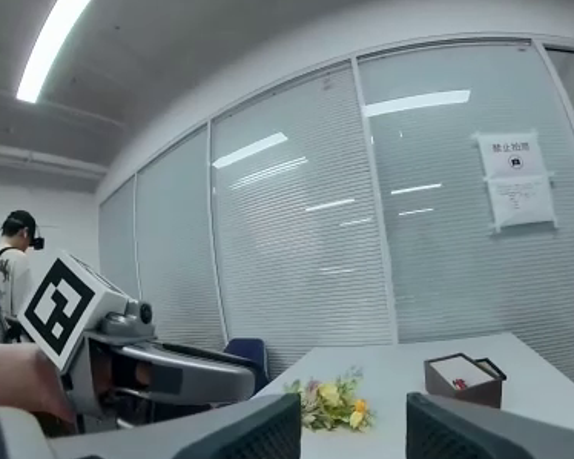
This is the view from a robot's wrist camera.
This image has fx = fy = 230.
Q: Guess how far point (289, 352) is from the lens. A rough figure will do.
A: Around 125 cm.
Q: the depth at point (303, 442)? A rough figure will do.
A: Around 40 cm.
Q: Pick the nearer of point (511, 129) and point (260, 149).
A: Point (511, 129).
